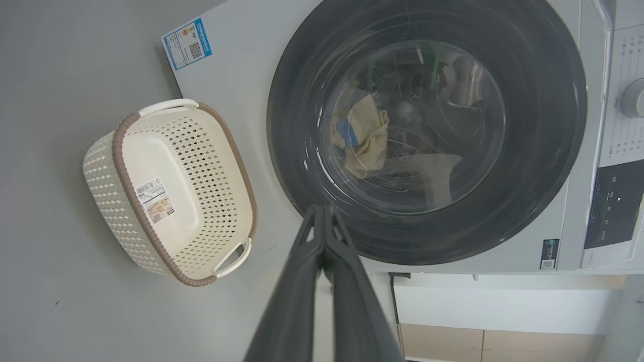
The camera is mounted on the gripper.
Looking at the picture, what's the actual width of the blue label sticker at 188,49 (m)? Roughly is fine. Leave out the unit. 0.07
